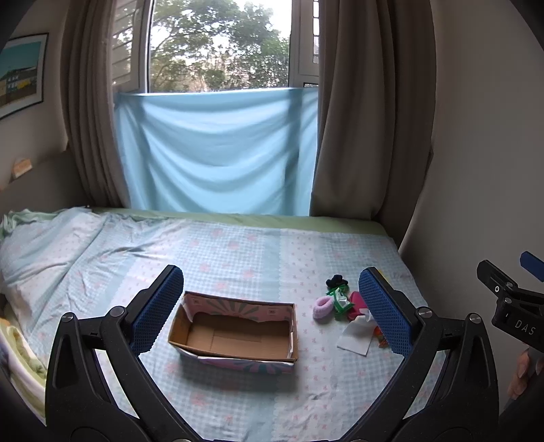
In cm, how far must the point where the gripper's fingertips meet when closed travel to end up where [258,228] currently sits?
82.9

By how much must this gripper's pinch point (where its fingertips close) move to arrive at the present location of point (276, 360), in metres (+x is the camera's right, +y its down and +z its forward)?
(0.009, 0.313, 0.255)

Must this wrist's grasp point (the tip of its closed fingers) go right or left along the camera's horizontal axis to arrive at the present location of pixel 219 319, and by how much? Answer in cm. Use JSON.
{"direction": "left", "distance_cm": 16.1}

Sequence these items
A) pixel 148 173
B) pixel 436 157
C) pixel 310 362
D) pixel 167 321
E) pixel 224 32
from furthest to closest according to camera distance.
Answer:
1. pixel 148 173
2. pixel 224 32
3. pixel 436 157
4. pixel 167 321
5. pixel 310 362

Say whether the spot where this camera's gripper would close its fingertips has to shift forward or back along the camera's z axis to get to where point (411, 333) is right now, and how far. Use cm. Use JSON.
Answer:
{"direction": "back", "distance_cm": 7.0}

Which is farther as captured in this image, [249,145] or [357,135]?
[249,145]

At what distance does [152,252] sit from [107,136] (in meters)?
0.735

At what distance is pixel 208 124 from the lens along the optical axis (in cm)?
104.7

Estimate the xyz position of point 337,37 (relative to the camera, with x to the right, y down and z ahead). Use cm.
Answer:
(26.8, -70.9, 62.6)

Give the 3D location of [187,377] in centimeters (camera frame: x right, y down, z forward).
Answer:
(-22.5, 44.9, 38.4)

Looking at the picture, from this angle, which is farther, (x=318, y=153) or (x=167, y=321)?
(x=318, y=153)

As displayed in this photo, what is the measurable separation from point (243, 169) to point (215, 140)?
0.755ft

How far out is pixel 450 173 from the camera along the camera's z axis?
643 millimetres

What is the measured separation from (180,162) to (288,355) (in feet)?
3.725

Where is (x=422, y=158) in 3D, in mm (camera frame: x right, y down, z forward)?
(716, -239, 795)

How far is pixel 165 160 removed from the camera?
3.767ft

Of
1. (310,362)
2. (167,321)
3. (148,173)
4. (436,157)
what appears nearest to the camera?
(310,362)

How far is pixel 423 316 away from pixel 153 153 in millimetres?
1393

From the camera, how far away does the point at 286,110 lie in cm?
100.6

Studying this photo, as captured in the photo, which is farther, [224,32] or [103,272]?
[224,32]

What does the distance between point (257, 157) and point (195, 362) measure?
100.6 cm

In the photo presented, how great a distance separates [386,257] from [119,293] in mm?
1085

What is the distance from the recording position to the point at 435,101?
0.658 meters

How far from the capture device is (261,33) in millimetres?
823

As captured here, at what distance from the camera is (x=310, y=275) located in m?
0.727

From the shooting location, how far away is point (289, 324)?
0.545m

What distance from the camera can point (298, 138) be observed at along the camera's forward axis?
1.081 m
